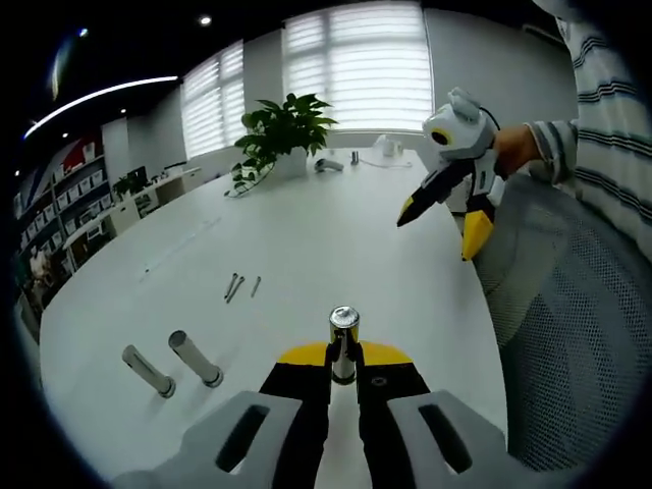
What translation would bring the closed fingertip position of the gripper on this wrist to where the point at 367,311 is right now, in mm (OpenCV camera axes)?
(26, 10, 116)

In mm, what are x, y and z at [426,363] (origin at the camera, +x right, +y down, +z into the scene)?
(79, 105, 168)

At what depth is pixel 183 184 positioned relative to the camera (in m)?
2.377

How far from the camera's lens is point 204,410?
0.407 ft

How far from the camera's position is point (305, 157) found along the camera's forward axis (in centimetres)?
82.2

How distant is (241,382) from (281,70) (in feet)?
9.899

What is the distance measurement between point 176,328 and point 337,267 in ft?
0.793

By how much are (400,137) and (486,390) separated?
7.838ft

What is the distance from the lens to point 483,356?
0.526 ft

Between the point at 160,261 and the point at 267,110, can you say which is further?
the point at 267,110

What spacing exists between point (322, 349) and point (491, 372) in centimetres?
17.2

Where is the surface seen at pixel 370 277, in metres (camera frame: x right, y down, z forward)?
(0.039, 0.038, 0.282)

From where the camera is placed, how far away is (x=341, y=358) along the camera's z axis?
106 millimetres

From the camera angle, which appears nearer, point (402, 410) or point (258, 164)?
point (402, 410)

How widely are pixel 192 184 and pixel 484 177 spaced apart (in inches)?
133.82

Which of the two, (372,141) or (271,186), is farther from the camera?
(372,141)

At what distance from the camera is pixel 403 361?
82 millimetres

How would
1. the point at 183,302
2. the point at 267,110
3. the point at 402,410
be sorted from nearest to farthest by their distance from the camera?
the point at 402,410 → the point at 183,302 → the point at 267,110

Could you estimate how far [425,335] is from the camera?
195mm

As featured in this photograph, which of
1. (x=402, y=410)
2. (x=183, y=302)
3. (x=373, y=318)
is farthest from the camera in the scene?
(x=183, y=302)

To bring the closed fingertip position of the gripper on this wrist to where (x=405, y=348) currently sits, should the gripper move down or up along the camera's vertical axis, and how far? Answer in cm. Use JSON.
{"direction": "down", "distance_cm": 3.8}

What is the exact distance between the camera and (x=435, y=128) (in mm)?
205

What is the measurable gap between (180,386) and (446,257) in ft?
1.280

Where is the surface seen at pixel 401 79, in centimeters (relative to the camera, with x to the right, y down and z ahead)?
(65.6, -180.7, 172.0)

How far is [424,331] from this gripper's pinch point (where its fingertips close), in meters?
0.121

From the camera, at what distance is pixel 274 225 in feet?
1.456

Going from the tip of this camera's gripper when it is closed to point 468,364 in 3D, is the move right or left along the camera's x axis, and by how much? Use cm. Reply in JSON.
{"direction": "right", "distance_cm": 11.7}
